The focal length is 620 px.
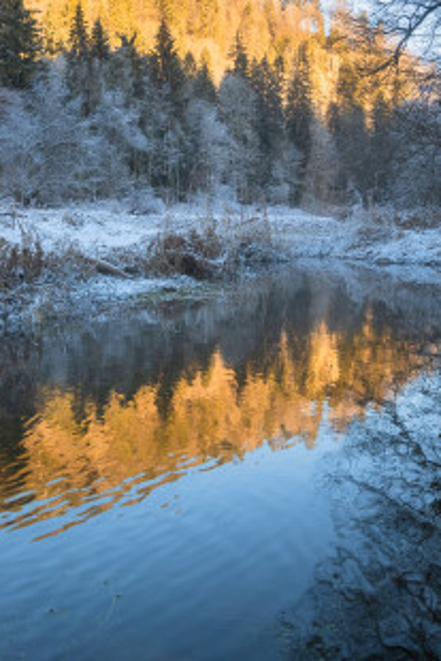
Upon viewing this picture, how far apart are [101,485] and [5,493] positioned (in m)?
0.64

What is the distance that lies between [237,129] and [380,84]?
4979 cm

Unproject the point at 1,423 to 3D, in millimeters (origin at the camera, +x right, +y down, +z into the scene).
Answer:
(-2013, 815, 5664)

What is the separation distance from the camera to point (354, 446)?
15.9 ft

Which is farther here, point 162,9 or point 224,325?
point 162,9

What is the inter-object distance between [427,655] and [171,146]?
159ft

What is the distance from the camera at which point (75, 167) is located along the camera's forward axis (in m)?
34.1

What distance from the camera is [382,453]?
15.3 ft

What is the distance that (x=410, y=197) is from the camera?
1294 cm

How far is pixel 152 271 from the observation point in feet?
53.7

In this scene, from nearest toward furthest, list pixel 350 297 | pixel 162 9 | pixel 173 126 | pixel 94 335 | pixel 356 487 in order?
pixel 356 487 → pixel 94 335 → pixel 350 297 → pixel 173 126 → pixel 162 9

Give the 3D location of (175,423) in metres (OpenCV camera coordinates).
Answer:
(-0.41, 0.78, 5.63)

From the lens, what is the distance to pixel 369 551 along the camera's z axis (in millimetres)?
3307

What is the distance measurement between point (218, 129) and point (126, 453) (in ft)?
164

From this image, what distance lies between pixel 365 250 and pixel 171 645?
24.5 meters

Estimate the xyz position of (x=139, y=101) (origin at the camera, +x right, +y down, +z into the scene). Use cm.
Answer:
(-640, -1818, 4624)

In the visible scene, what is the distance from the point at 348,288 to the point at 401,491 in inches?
499

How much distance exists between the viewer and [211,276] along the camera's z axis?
17.8 m

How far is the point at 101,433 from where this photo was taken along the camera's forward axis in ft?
17.7

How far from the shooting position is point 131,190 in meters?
40.2

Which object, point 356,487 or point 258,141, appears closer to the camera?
point 356,487

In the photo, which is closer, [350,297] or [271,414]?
[271,414]

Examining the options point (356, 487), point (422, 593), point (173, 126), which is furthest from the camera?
point (173, 126)
